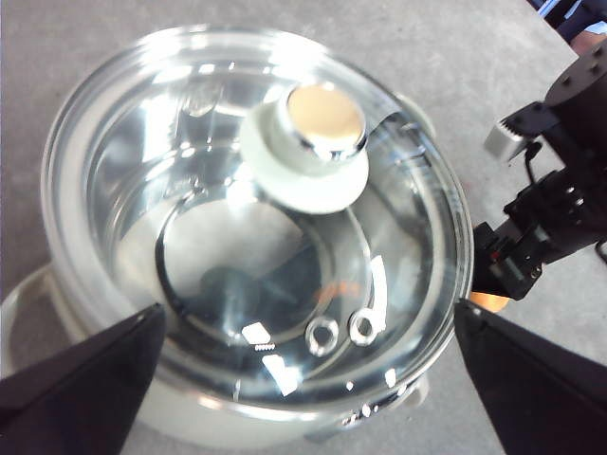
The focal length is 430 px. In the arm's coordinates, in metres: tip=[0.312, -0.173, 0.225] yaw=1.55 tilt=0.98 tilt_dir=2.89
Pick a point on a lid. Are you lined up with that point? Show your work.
Lid: pixel (329, 256)
Spot straight below the gripper: (257, 377)
Gap right in the picture ~ 0.073 m
Gap up in the picture ~ 0.124 m
Picture right, in the arm's axes = (cos(yaw), sin(yaw)) = (cos(1.55), sin(1.55)) = (0.021, 1.000)
Picture up, in the arm's axes = (-sin(yaw), cos(yaw)) = (-1.000, 0.021)
Move = gap right * picture right + gap up * picture up = 0.073 * (0.021, 1.000) + 0.124 * (-1.000, 0.021) = (-0.122, 0.076) m
Target = tip + move = (0.312, -0.173) + (-0.122, 0.076) = (0.190, -0.097) m
Distance to move = sqrt((-0.122)**2 + 0.076**2) = 0.144 m
Lined up (within 0.02 m)? 0.144 >= 0.02, so no
